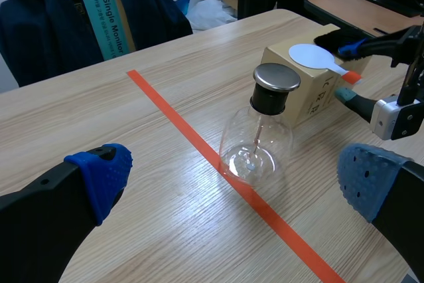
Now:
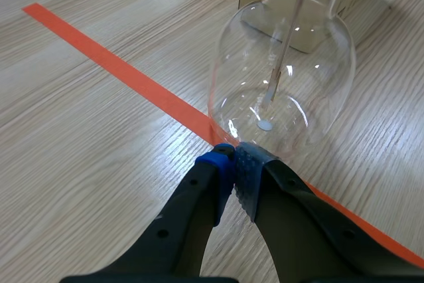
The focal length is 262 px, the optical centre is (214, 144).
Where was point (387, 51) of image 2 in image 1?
[343, 135]
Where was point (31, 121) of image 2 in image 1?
[125, 140]
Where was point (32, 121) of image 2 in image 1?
[126, 140]
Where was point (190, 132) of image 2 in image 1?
[208, 162]
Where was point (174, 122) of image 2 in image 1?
[200, 155]
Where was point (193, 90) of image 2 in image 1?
[215, 139]
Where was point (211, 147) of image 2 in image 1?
[217, 172]
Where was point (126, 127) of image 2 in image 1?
[174, 153]
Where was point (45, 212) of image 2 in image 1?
[128, 187]
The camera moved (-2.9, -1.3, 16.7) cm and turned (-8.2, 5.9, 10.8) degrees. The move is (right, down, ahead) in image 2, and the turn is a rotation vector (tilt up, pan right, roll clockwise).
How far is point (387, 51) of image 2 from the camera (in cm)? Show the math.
In image 1: (343, 135)
Lens distortion: small
With the camera's turn undone = (343, 135) rotated by (8.2, -5.9, -10.8) degrees = (306, 77)
Parallax in x = 306 - 387 = -81 px
Pixels from centre = 306 - 214 = 92 px
Depth = (focal length · move right - pixels from centre · move ahead) / parallax = (262 · (-2.9) - 92 · 16.7) / (-81) = (-759.8 - 1536.4) / (-81) = -2296.2 / (-81) = 28.3 cm
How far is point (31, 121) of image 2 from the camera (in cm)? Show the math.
In image 1: (125, 140)
Lens distortion: small
With the camera's turn undone = (125, 140) rotated by (8.2, -5.9, -10.8) degrees = (90, 122)
Parallax in x = 90 - 31 = 59 px
Pixels from centre = 90 - 214 = -124 px
Depth = (focal length · move right - pixels from centre · move ahead) / parallax = (262 · (-2.9) - (-124) · 16.7) / 59 = (-759.8 - (-2070.8)) / 59 = 1311 / 59 = 22.2 cm
